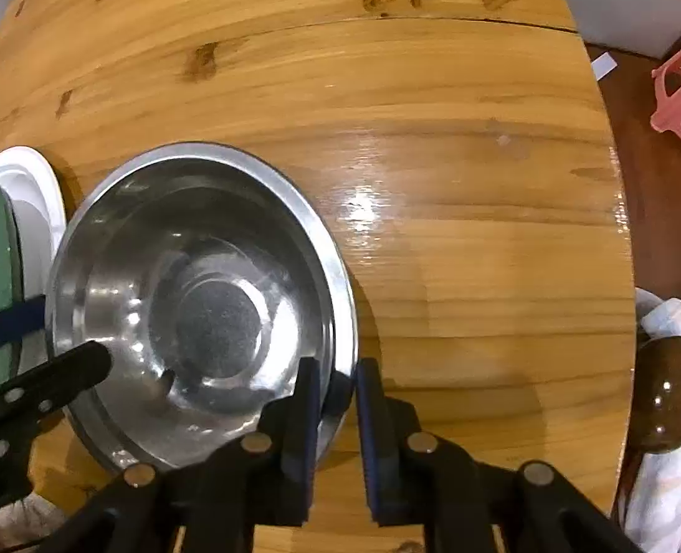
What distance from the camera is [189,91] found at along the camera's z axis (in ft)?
0.664

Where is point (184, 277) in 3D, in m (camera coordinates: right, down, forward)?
(-0.078, 0.001, 0.181)

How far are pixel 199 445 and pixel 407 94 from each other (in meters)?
0.203

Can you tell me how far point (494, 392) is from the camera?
161 millimetres

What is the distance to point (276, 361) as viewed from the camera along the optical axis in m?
0.171

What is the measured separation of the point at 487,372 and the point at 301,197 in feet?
0.372

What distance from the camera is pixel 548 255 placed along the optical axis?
6.41 inches

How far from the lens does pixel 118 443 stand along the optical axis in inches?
5.76

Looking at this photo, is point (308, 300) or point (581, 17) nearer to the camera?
point (308, 300)

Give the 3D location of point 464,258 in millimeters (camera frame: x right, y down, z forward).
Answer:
(57, -8, 169)

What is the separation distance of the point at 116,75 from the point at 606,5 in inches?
44.31

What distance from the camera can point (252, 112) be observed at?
0.193 meters

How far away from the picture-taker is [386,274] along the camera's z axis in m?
0.174

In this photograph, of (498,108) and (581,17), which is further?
(581,17)

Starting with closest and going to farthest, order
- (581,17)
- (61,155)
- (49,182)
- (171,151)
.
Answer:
(171,151) → (49,182) → (61,155) → (581,17)

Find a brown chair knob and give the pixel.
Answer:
(671, 394)

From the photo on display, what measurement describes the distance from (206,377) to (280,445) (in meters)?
0.111

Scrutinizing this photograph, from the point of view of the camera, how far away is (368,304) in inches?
6.85
